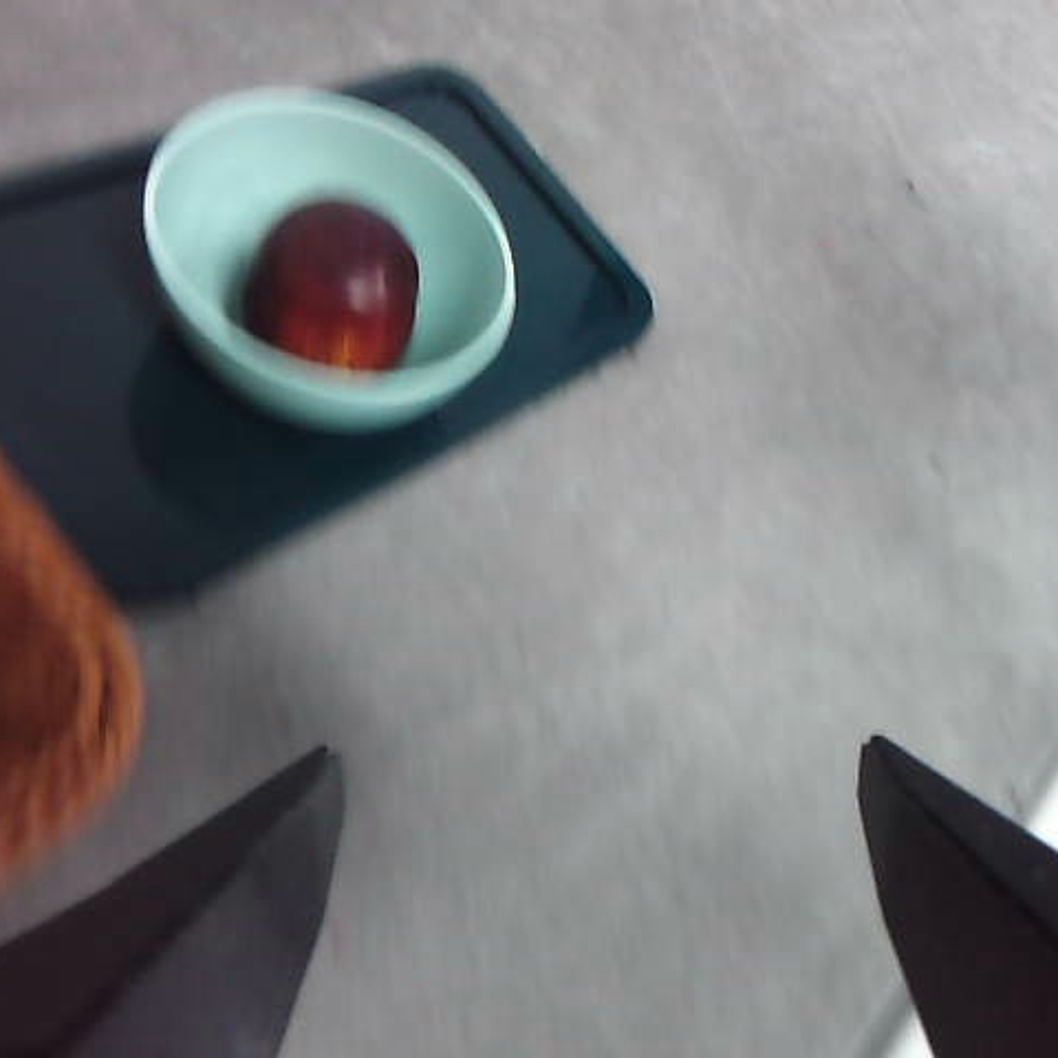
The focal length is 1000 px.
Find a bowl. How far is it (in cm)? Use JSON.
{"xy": [448, 208], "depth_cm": 37.8}
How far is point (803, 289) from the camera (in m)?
0.517
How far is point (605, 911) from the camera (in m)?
0.332
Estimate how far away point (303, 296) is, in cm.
33.2
